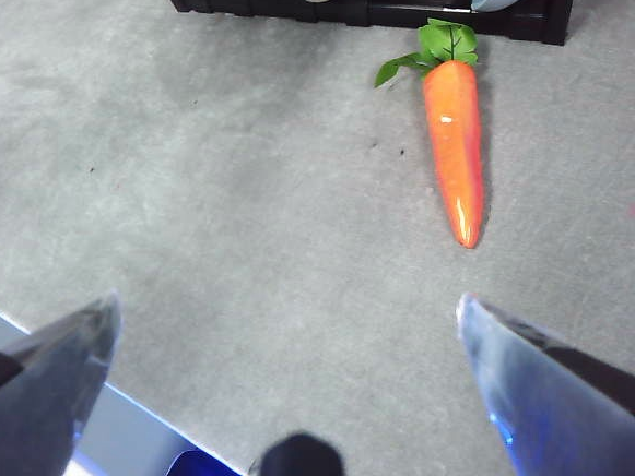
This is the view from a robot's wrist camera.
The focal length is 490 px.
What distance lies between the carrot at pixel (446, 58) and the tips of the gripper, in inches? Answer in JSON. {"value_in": 12.2}
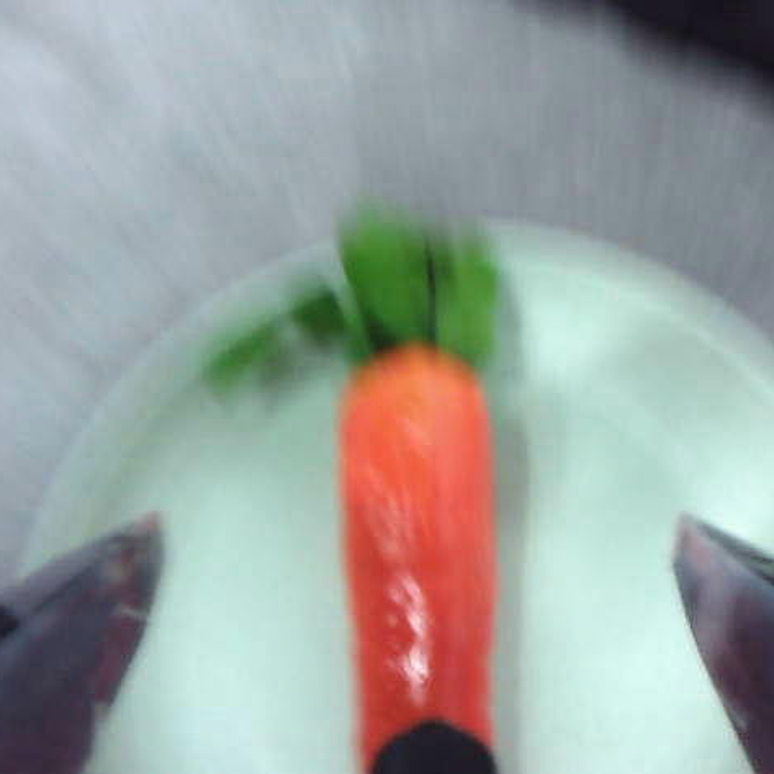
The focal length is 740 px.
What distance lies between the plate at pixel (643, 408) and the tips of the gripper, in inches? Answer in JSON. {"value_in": 3.9}
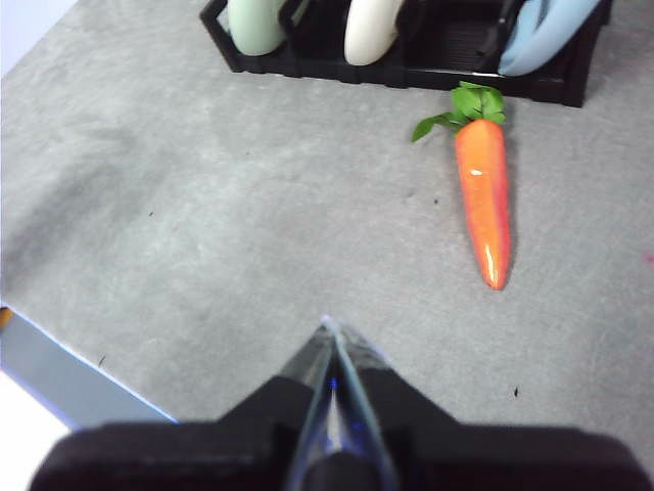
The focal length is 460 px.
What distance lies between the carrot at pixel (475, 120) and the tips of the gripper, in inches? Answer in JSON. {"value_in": 12.4}
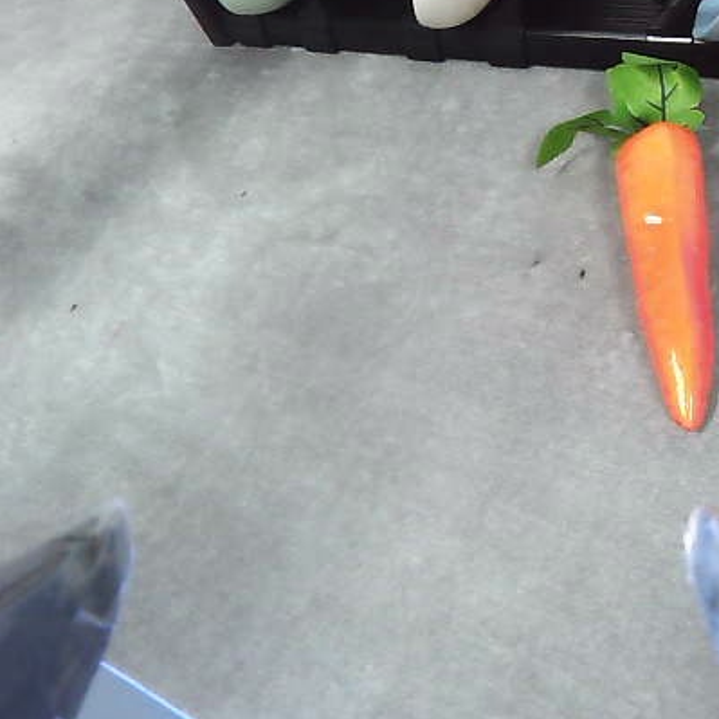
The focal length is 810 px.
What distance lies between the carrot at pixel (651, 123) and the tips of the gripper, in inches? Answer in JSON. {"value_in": 12.0}
